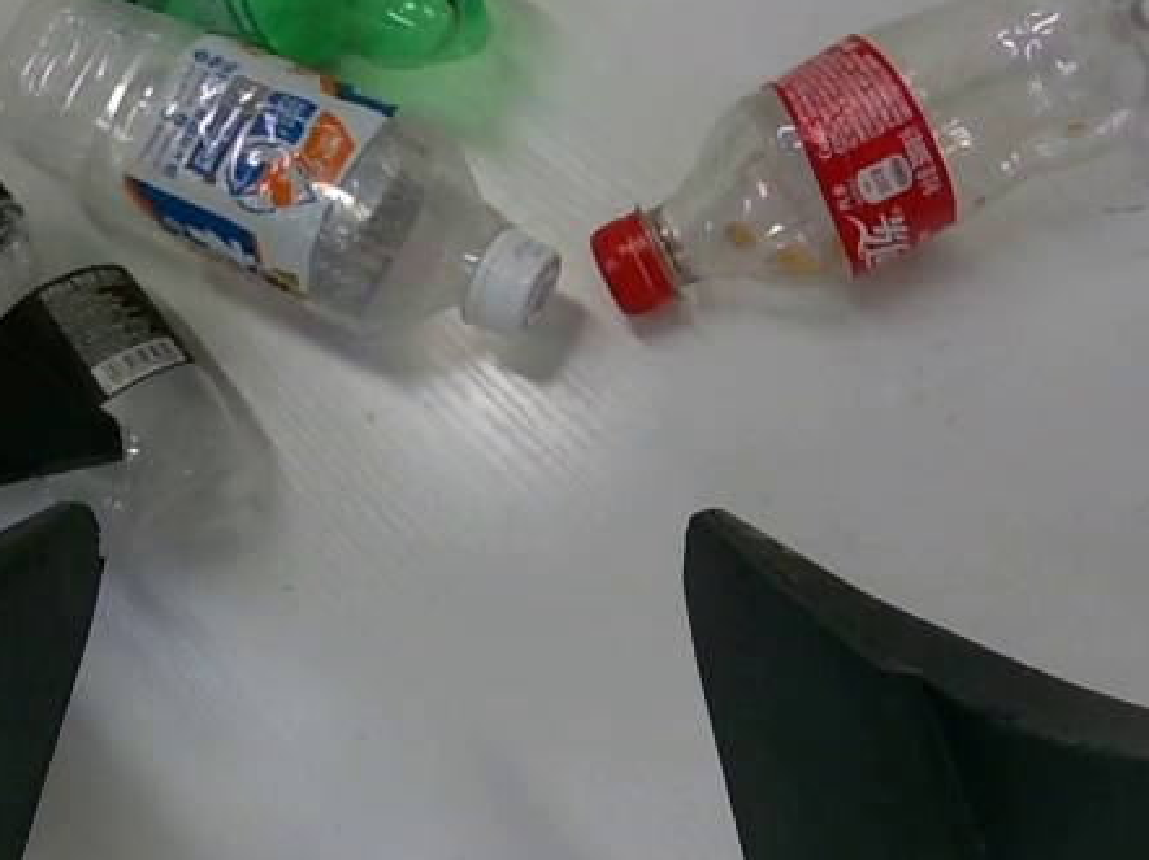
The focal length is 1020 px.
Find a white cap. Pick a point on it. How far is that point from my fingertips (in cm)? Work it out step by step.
Where the fingertips would meet: pixel (385, 531), depth ≈ 14.9 cm
White cap: pixel (516, 276), depth ≈ 29.0 cm
Forward = object depth - fingertip depth = 29.0 - 14.9 = 14.1 cm
Right of the fingertips ≈ 3.1 cm
Down from the fingertips ≈ -5.4 cm
Distance = sqrt(forward^2 + right^2 + down^2) = sqrt(14.1^2 + 3.1^2 + (-5.4)^2) = 15.4 cm
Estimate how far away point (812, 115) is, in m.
0.272
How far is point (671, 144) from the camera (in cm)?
33.6
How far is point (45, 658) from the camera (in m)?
0.131
